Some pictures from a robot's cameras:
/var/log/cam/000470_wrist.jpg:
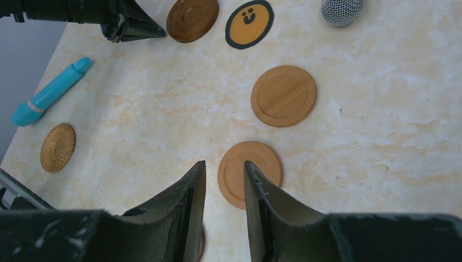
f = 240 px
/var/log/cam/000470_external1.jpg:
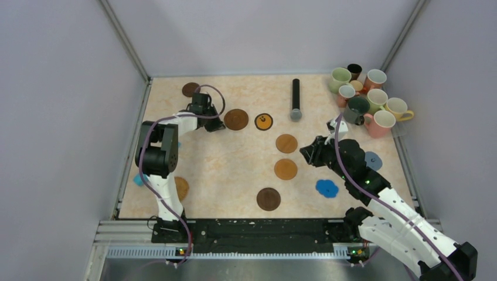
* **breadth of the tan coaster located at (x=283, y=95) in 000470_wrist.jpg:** 9 cm.
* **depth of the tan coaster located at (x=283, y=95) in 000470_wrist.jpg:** 32 cm.
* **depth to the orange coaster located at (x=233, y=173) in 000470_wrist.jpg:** 32 cm.
